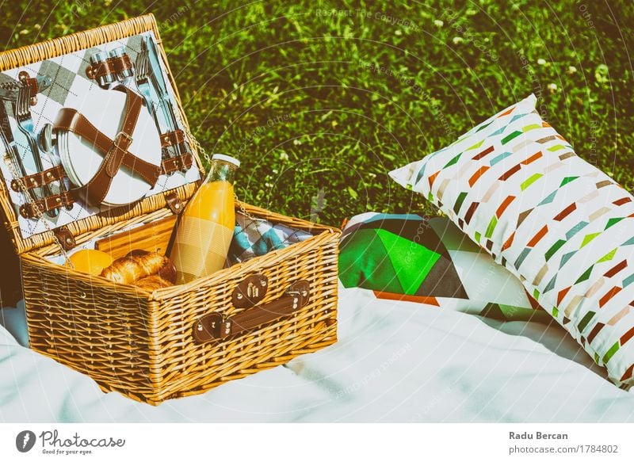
**Would the stacked plate seen at column 109, row 127 go between two walls 0.12 m apart?
[A] Yes
[B] No**
B

**distance from camera to the silver knife seen at column 162, row 88?
[A] 3.5 m
[B] 1.8 m**
B

**What's the camera's distance to the stacked plate seen at column 109, row 127?
[A] 1.8 m
[B] 1.1 m**
A

